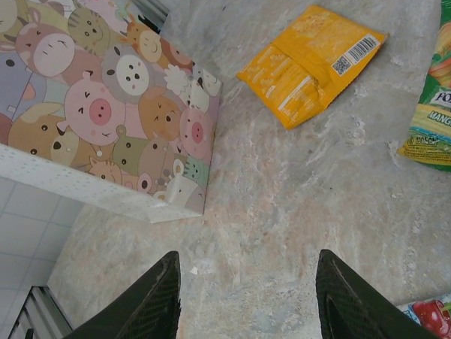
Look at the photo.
Horizontally, the green packet near (x=443, y=141) is offset from the gripper to the right.
For the fingers to line up with the yellow packet near (x=299, y=74), the hand should shift 55 mm to the right.
In the pointing direction, the distance still to close between the jaws and the yellow packet near (x=299, y=74) is 252 mm.
In the gripper's forward direction, the gap from the tips to the green packet near (x=443, y=141) measures 114 mm.
